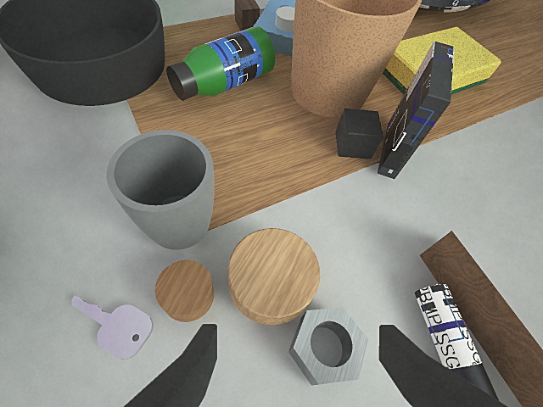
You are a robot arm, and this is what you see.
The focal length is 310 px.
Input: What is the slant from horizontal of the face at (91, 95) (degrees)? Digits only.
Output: 81
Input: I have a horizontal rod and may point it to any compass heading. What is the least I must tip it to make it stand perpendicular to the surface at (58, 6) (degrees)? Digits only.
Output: 6
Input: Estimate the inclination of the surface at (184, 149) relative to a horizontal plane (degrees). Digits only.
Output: 88
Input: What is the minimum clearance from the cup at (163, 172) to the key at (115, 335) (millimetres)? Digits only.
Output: 41
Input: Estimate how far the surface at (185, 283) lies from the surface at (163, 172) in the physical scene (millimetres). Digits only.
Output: 76
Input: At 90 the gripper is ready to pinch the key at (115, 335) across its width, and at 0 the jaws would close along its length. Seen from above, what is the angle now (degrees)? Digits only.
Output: 28
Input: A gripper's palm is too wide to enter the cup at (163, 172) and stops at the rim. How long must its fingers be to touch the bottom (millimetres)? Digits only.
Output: 59
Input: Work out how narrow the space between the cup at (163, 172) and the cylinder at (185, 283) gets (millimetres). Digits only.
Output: 12
